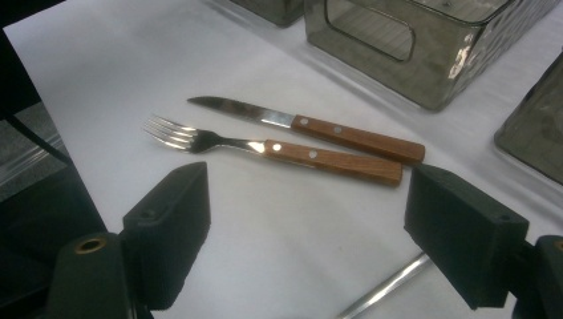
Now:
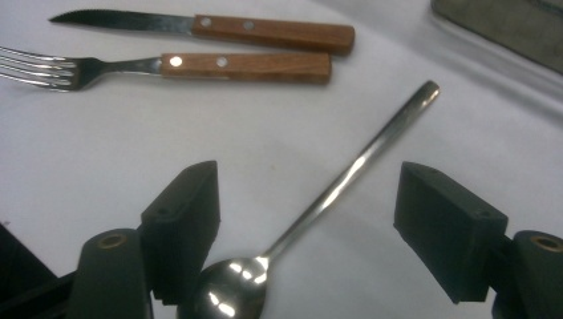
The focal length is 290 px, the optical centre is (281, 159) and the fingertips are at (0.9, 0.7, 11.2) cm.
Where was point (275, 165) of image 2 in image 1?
[343, 247]
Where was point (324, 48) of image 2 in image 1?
[398, 158]
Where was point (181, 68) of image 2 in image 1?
[279, 153]
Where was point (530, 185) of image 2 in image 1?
out of view
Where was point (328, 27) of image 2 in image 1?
[403, 142]
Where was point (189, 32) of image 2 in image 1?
[288, 126]
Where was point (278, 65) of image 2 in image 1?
[357, 165]
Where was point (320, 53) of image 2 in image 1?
[394, 162]
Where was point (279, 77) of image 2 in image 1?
[357, 175]
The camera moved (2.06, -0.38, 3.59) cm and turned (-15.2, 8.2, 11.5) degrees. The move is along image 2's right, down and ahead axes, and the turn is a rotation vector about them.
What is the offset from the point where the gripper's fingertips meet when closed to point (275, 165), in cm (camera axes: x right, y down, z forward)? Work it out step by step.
In image 1: (343, 247)
Lens distortion: small
Without the rotation = (343, 247) rotated by (15.2, -8.2, -11.5) degrees = (307, 158)
Parallax in x = 307 - 275 = 32 px
Pixels from centre = 307 - 281 = 26 px
Depth = (focal length * move right - pixels from centre * move ahead) / parallax = (290 * 2.06 - 26 * 3.59) / 32 = (597.4 - 93.34) / 32 = 504.06 / 32 = 15.8 cm
Right of the camera = (x - centre x) * depth / focal length = (275 - 281) * 15.8 / 290 = -0.3 cm
Down from the camera = (y - centre y) * depth / focal length = (165 - 159) * 15.8 / 290 = 0.3 cm
Offset = (right, down, depth) - fingertips = (-0.3, 0.3, 15.8) - (0.9, 0.7, 11.2) = (-1.2, -0.4, 4.6) cm
Between the fingers? no
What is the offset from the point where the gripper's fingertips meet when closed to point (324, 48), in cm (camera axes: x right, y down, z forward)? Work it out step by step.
In image 1: (398, 158)
Lens distortion: small
Without the rotation = (398, 158) rotated by (15.2, -8.2, -11.5) degrees = (346, 62)
Parallax in x = 346 - 324 = 22 px
Pixels from centre = 346 - 281 = 65 px
Depth = (focal length * move right - pixels from centre * move ahead) / parallax = (290 * 2.06 - 65 * 3.59) / 22 = (597.4 - 233.35) / 22 = 364.05 / 22 = 16.5 cm
Right of the camera = (x - centre x) * depth / focal length = (324 - 281) * 16.5 / 290 = 2.4 cm
Down from the camera = (y - centre y) * depth / focal length = (48 - 159) * 16.5 / 290 = -6.3 cm
Offset = (right, down, depth) - fingertips = (2.4, -6.3, 16.5) - (0.9, 0.7, 11.2) = (1.5, -7.0, 5.3) cm
Between the fingers? no
